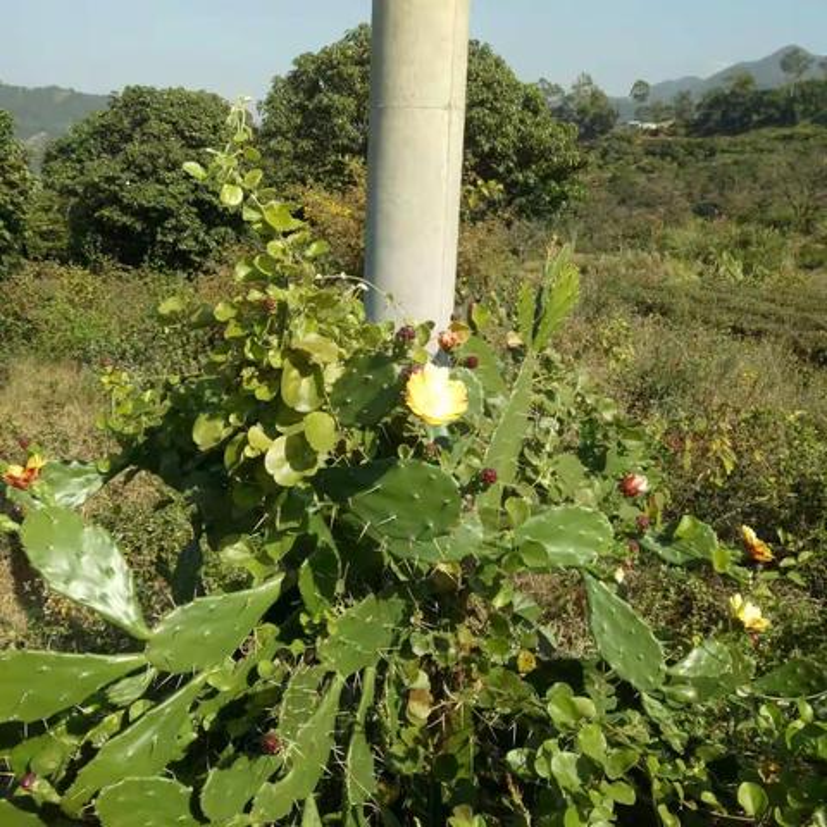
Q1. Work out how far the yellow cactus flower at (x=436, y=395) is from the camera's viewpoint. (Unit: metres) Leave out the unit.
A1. 1.61

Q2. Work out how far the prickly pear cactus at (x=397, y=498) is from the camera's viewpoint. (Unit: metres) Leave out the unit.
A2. 1.70

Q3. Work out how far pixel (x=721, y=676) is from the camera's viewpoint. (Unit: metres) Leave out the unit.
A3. 1.85

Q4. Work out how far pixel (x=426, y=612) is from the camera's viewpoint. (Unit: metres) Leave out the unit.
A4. 1.91

